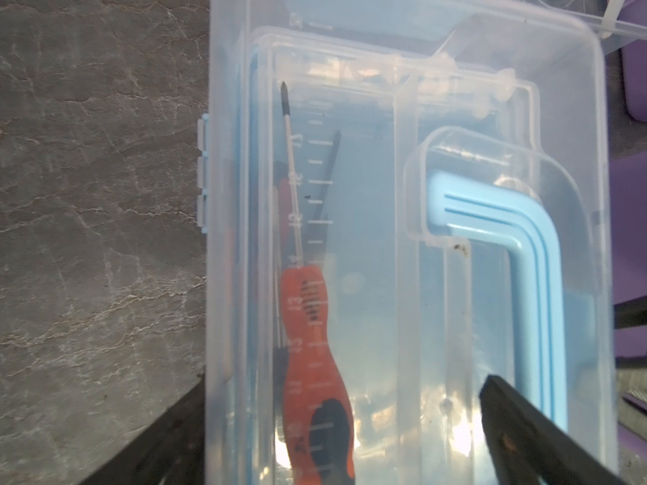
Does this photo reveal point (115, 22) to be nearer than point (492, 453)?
No

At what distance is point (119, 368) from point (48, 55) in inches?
7.26

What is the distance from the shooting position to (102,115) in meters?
0.181

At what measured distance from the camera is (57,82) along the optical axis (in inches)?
6.99

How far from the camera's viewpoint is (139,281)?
0.598 ft

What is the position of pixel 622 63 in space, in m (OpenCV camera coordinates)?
(0.312, -0.175, 0.259)

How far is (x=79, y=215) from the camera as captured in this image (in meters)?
0.178

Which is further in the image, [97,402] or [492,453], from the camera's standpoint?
[97,402]

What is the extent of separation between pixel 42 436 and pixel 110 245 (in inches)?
4.30

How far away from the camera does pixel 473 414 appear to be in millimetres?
115

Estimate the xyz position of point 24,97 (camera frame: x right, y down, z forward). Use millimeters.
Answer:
(-177, -81, 175)

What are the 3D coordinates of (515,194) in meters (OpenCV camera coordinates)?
(0.067, -0.016, 0.091)

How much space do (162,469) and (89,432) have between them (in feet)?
0.515

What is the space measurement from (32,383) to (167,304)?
0.263 ft

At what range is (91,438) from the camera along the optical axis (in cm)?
17.6

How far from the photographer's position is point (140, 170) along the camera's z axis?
0.184 metres

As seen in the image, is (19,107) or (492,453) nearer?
(492,453)

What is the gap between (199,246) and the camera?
0.188 m

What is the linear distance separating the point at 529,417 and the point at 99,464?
23.3cm

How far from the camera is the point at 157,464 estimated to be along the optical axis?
6.8cm

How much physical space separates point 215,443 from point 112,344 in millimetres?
123
